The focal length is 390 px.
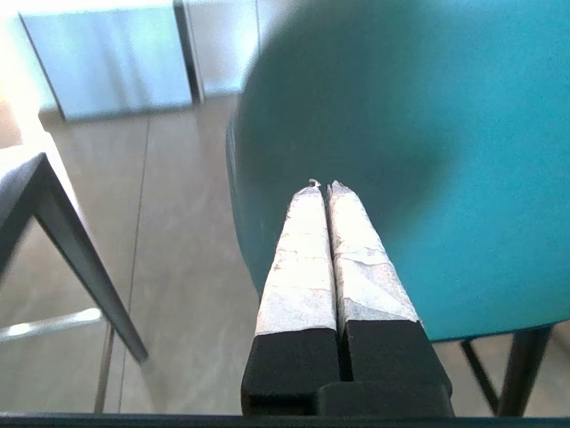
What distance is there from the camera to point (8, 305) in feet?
3.55

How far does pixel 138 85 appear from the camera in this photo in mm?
1908

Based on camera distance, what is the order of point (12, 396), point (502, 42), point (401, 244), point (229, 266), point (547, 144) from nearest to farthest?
point (502, 42) → point (547, 144) → point (401, 244) → point (12, 396) → point (229, 266)

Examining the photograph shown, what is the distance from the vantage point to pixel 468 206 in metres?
0.19

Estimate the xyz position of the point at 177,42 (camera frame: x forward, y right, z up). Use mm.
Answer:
(1823, -500, 805)

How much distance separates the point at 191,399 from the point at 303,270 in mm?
902

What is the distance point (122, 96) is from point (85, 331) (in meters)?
1.31

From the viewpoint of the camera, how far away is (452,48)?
135mm

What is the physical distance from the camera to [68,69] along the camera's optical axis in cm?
179.2

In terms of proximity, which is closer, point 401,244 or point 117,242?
point 401,244

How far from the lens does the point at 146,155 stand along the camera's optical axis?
5.558 ft

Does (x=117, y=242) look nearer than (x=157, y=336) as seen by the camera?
No

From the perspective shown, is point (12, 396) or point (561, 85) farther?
point (12, 396)

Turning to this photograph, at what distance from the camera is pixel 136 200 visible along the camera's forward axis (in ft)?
4.76

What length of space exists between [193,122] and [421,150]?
1883mm

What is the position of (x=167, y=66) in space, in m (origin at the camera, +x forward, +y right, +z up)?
(1.885, -0.566, 0.714)

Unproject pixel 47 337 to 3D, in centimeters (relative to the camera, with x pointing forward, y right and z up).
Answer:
(99.9, -61.6, -32.1)

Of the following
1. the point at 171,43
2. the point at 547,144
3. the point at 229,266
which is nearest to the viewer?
the point at 547,144

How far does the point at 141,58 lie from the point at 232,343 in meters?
1.47

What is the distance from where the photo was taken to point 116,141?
5.884 feet

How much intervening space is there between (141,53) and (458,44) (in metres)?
1.97

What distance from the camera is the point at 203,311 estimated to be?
1059 millimetres

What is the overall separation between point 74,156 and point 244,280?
108.1 centimetres
